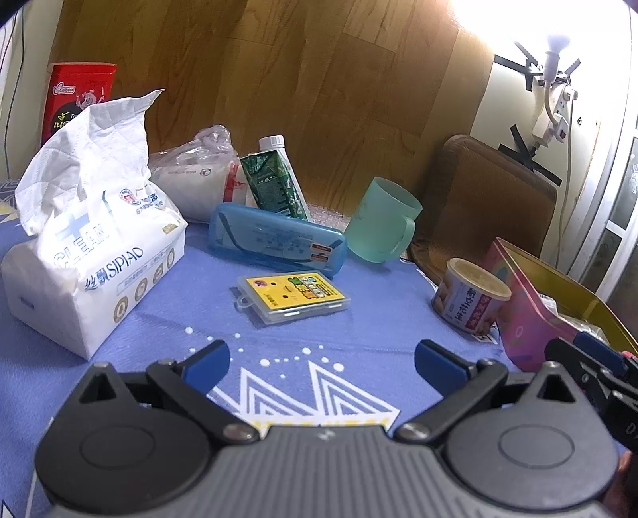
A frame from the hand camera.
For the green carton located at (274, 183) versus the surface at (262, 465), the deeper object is the green carton located at (274, 183).
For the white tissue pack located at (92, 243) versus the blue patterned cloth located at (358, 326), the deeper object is the blue patterned cloth.
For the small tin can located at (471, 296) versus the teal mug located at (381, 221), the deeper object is the teal mug.
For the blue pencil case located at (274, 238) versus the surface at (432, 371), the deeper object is the blue pencil case located at (274, 238).
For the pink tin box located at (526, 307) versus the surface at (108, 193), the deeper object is the pink tin box located at (526, 307).
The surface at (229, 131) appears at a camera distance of 37 centimeters.
